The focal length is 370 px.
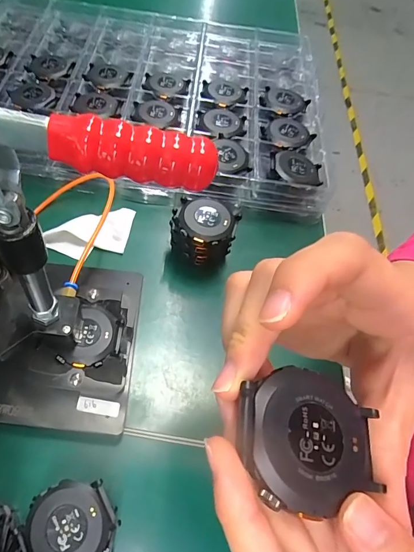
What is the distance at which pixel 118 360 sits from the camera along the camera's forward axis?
264mm

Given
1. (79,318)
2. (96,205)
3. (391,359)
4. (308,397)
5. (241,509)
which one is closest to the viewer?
(241,509)

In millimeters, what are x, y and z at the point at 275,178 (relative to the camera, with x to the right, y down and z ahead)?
(64, -97, 390)

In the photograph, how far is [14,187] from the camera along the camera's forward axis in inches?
5.93

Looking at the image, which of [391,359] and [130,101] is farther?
[130,101]

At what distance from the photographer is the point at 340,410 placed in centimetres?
14.5

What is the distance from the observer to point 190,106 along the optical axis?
1.438ft

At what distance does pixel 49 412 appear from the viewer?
24.4 centimetres

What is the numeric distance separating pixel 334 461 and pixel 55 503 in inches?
6.45

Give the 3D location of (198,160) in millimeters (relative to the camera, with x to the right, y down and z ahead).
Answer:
(-4, -42, 136)

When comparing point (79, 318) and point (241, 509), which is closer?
point (241, 509)

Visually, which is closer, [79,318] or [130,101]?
[79,318]

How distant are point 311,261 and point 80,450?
22.2 centimetres

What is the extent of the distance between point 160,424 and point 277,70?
475mm

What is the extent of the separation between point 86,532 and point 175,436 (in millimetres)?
91

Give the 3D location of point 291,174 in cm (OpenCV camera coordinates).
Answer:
(7.9, -9.9, 38.5)

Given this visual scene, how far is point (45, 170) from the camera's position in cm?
36.7

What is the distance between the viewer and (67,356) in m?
0.256

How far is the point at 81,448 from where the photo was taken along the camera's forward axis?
256 millimetres

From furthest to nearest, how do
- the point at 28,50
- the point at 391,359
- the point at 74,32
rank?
the point at 74,32
the point at 28,50
the point at 391,359

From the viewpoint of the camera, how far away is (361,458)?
0.140 meters

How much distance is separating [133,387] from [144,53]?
1.442ft

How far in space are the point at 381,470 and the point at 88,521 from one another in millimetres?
160
